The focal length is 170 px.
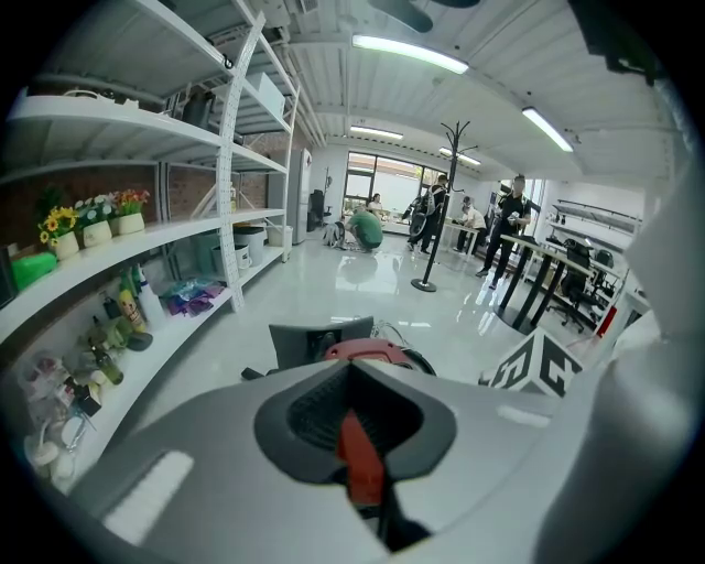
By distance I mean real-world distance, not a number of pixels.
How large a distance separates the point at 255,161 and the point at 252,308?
103.6 cm

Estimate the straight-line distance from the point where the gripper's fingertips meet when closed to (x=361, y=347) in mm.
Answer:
206

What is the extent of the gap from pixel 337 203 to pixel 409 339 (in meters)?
4.65

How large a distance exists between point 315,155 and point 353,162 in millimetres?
1098

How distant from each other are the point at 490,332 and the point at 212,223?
6.312 ft

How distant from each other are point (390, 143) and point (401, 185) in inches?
50.00

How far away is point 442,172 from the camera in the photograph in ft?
13.78

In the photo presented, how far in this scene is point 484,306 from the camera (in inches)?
55.75

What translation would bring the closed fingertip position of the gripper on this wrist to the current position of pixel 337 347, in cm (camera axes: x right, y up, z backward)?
(-3.1, -7.1, -18.6)

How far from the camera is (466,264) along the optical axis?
3051 millimetres

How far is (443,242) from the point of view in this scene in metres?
4.41

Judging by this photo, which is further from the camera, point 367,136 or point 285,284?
point 367,136

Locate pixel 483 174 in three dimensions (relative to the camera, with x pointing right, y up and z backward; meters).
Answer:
(4.158, 3.316, -3.864)

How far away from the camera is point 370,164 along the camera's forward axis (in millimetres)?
4280

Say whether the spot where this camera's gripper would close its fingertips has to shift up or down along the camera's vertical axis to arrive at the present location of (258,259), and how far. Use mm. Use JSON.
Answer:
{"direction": "up", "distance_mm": 214}

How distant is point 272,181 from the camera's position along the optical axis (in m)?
2.11

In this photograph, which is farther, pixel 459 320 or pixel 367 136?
pixel 367 136

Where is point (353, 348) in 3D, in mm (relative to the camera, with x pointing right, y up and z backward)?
(6, -127, -296)

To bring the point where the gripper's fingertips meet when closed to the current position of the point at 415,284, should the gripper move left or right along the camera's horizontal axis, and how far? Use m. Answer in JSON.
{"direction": "right", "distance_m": 0.675}

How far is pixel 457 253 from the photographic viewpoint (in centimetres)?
412.7

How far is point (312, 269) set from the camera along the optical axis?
175.4 cm

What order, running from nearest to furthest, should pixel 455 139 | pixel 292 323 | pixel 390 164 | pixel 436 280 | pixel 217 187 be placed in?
pixel 217 187 < pixel 292 323 < pixel 455 139 < pixel 436 280 < pixel 390 164

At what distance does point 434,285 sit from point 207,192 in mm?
2409

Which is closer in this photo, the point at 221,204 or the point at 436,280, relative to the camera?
the point at 221,204

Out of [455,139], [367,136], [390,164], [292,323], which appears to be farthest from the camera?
[390,164]

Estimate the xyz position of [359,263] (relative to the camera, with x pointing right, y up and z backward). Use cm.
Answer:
(12.5, 21.3, -210.6)

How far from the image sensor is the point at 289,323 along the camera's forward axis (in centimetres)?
93.4
